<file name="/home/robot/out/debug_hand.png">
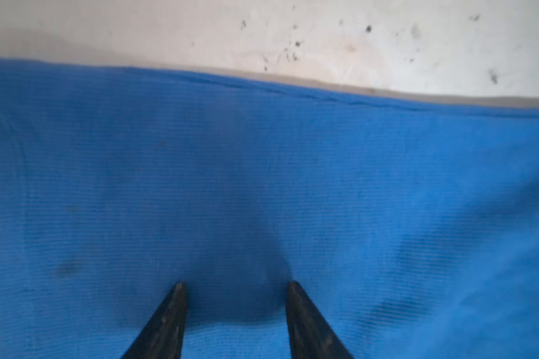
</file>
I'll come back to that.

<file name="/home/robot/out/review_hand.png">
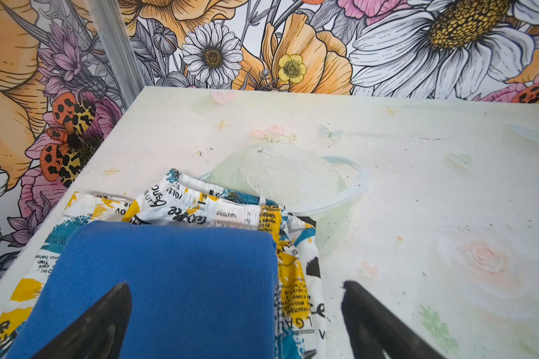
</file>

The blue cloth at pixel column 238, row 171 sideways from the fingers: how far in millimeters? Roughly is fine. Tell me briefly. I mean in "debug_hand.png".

Probably 1 millimeter right.

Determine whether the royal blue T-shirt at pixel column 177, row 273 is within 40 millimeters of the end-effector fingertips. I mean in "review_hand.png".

No

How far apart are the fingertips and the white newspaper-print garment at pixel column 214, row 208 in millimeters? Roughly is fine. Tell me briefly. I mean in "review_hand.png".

151 millimeters.

